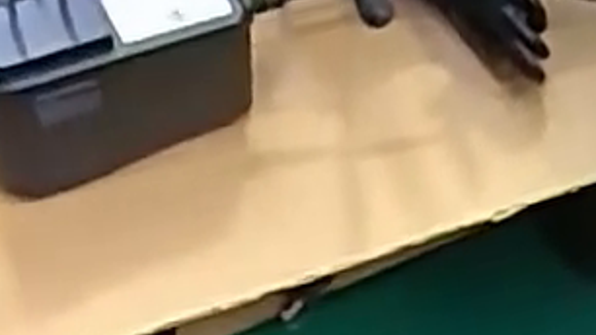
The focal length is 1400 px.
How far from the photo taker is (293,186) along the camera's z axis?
0.38m

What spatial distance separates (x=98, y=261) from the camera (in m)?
0.36

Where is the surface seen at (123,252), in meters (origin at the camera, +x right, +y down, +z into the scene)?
(-0.045, 0.022, 0.362)

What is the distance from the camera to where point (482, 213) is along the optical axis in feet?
1.20

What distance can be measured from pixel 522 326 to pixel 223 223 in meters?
0.10

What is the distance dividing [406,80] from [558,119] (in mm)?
44

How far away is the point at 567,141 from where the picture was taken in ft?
1.24

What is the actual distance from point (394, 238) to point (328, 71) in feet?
0.21

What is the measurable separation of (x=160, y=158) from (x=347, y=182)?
0.165 ft

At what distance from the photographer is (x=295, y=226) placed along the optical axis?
1.196 feet

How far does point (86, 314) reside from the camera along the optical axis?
0.35 m

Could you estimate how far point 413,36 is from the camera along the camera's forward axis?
1.328 ft

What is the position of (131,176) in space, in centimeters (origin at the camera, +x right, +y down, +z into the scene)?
(-4.4, 0.2, 37.5)

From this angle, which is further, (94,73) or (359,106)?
(359,106)

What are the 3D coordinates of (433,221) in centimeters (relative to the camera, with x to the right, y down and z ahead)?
(3.5, 1.4, 36.3)

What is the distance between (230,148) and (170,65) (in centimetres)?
3.4

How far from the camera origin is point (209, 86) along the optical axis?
0.36 m

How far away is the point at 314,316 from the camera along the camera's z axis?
426mm

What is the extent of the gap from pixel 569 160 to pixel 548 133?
1.2cm
